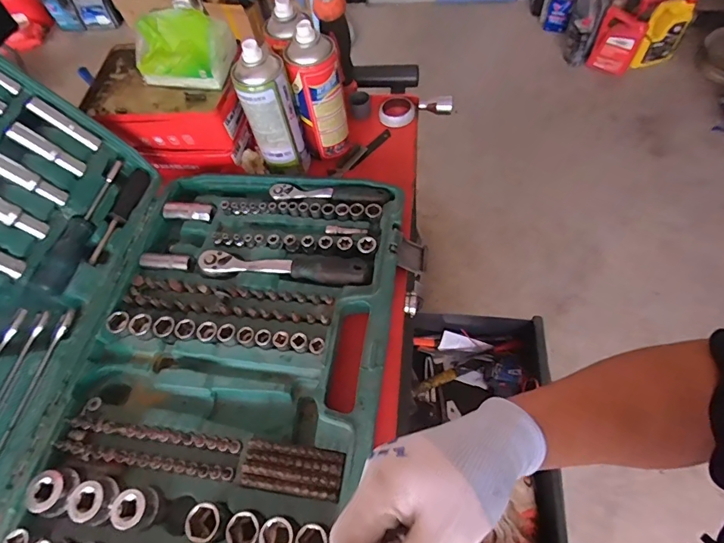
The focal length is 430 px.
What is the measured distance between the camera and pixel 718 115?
2183mm

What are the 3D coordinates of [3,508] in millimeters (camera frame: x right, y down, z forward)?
(-323, 214, 378)

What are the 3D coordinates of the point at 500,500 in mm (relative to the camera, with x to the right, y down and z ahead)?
(81, 135, 250)

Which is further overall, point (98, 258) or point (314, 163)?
point (314, 163)

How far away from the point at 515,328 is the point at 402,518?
1.06 m

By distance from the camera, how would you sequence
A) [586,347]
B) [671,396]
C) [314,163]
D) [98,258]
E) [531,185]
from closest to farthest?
[671,396]
[98,258]
[314,163]
[586,347]
[531,185]

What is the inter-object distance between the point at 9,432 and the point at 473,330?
1094mm

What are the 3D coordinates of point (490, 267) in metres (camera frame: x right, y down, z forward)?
(0.510, -0.016, 1.702)

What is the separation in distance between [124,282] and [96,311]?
4.3cm

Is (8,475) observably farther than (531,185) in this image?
No

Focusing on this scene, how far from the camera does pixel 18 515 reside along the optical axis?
14.92 inches

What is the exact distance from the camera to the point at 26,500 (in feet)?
1.24

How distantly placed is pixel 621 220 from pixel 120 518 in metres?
2.02

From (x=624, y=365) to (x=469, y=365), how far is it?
919 mm

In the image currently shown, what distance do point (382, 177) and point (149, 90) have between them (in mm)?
346

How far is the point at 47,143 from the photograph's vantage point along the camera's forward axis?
0.48m

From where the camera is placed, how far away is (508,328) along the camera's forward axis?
1.23 metres

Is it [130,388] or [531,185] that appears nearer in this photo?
[130,388]

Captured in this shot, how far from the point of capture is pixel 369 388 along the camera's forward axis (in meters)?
0.40

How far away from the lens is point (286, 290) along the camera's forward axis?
19.03 inches

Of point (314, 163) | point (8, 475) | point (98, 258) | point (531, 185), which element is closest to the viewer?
point (8, 475)

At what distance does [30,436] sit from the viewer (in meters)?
0.41

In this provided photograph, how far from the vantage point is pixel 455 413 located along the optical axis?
119.7cm
